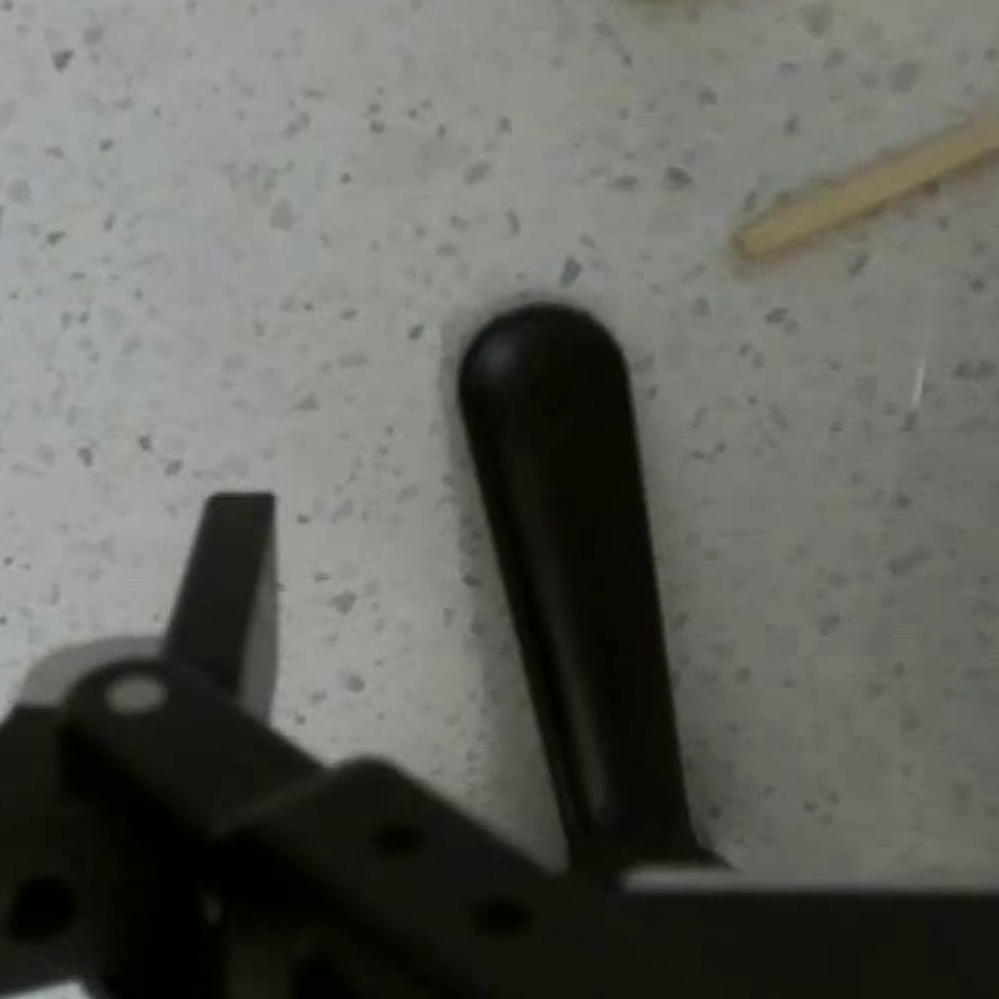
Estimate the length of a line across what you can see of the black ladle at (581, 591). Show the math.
Actual size ≈ 2.2 cm
Opposite edges: (508, 605), (656, 578)
Apparent size = √((656 − 508)² + (605 − 578)²) = 150 px
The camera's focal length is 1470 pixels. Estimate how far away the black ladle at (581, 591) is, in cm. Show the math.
Depth = focal length × actual size / apparent size = 1470 × 2.2 / 150 = 21.6 cm
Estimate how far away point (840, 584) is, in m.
0.23
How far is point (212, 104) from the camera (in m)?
0.20
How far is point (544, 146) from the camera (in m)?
0.20
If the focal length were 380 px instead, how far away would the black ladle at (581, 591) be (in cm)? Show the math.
Depth = focal length × actual size / apparent size = 380 × 2.2 / 150 = 5.6 cm
